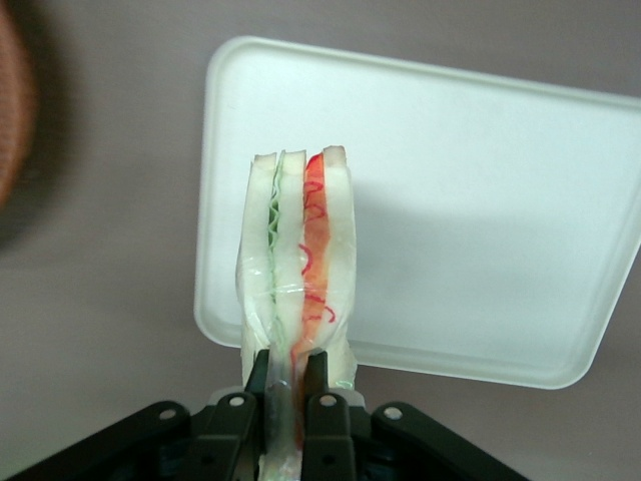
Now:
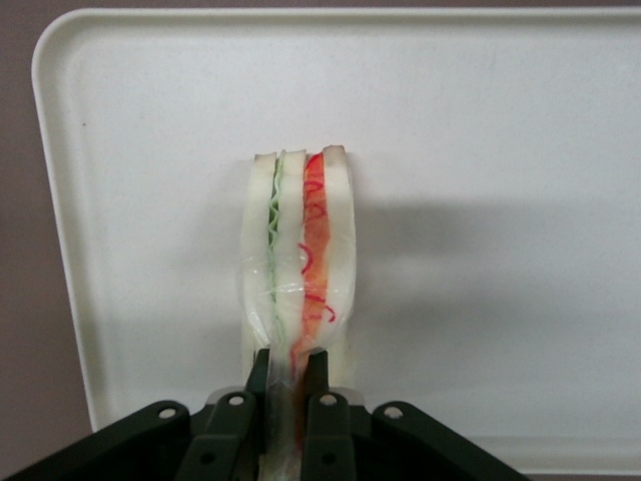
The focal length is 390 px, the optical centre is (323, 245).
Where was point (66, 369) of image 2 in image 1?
[183, 271]
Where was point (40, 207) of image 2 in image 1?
[190, 158]
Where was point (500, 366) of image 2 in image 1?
[475, 307]
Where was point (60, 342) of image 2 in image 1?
[183, 252]
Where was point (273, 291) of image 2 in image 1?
moved
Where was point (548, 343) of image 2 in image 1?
[508, 296]
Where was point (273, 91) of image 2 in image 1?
[361, 106]
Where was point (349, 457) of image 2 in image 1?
on the gripper
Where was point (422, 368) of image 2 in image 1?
[424, 302]
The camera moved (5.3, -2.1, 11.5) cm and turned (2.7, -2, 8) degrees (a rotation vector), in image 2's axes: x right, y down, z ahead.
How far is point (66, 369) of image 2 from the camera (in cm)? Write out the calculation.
Same point in image 1: (183, 271)
Lens distortion: small
Corrected for the turn = (183, 271) rotated by (-2.7, 2, -8) degrees = (204, 307)
Disparity in x = 204 - 66 = 138 px
Pixels from centre = 204 - 323 = -119 px
Depth = (focal length * move right - pixels from centre * move ahead) / disparity = (390 * 5.3 - (-119) * 11.5) / 138 = (2067 - (-1368.5)) / 138 = 3435.5 / 138 = 24.9 cm
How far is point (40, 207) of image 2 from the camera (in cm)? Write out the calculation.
Same point in image 1: (190, 158)
Lens distortion: small
Corrected for the turn = (190, 158) rotated by (-2.7, 2, -8) degrees = (197, 196)
Disparity in x = 197 - 40 = 157 px
Pixels from centre = 197 - 323 = -126 px
Depth = (focal length * move right - pixels from centre * move ahead) / disparity = (390 * 5.3 - (-126) * 11.5) / 157 = (2067 - (-1449)) / 157 = 3516 / 157 = 22.4 cm
